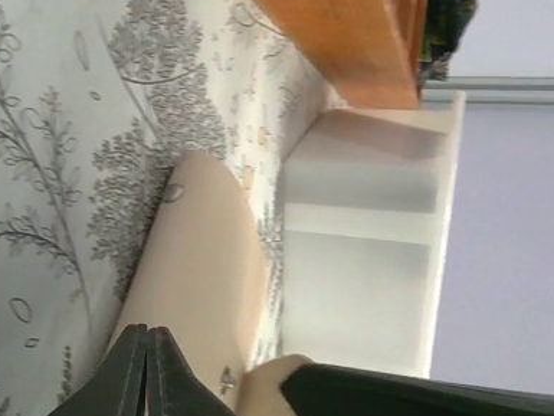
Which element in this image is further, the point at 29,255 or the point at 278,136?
the point at 278,136

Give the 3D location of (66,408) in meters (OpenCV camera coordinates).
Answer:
(-0.031, 0.030, 0.087)

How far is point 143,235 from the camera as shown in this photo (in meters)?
0.17

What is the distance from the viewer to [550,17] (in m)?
0.77

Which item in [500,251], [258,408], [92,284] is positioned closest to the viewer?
[92,284]

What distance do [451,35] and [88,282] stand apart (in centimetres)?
36.6

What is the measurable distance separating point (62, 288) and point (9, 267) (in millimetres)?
21

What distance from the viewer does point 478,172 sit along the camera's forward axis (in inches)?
34.95

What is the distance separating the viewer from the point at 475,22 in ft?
2.61

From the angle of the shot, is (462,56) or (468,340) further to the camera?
(462,56)

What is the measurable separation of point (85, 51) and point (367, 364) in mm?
254

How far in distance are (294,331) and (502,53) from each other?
625mm

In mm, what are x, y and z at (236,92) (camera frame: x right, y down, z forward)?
(-16, -43, 241)

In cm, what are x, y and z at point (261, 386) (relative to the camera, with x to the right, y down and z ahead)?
(-0.5, 5.8, 20.0)

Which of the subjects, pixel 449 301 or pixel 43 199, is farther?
pixel 449 301

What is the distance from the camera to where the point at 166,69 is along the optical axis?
18.1 centimetres

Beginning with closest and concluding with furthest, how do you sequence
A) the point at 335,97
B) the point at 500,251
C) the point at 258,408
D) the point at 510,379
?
the point at 258,408
the point at 335,97
the point at 510,379
the point at 500,251

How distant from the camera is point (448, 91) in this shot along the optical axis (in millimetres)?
924

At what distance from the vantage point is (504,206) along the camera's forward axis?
2.826ft

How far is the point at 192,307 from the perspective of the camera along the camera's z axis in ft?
0.57

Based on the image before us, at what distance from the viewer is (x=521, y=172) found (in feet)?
2.87

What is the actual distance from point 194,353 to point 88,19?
94 millimetres

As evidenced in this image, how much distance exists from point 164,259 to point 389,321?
18.4 cm
